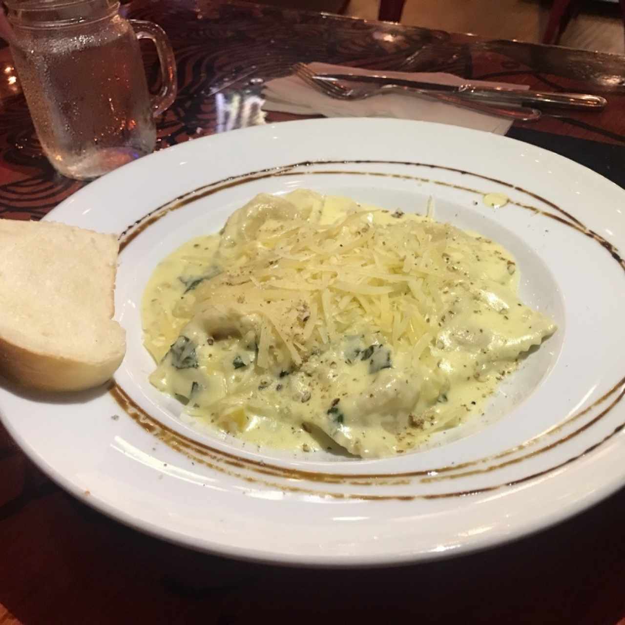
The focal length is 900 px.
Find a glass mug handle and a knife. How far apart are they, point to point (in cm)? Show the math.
Glass mug handle: at (164, 62), depth ≈ 60.3 cm
Knife: at (480, 91), depth ≈ 62.0 cm
Difference across the image ≈ 21.4 cm
Depth difference = 62.0 − 60.3 = 1.7 cm
Total distance = √(difference across the image² + depth difference²) = √(21.4² + 1.7²) = 21.5 cm
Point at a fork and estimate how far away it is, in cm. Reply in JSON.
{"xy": [385, 89], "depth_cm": 63.5}
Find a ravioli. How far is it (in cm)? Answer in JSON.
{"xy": [336, 324], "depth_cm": 45.8}
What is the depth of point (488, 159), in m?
0.529
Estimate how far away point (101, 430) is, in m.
0.402
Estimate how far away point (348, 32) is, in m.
0.740
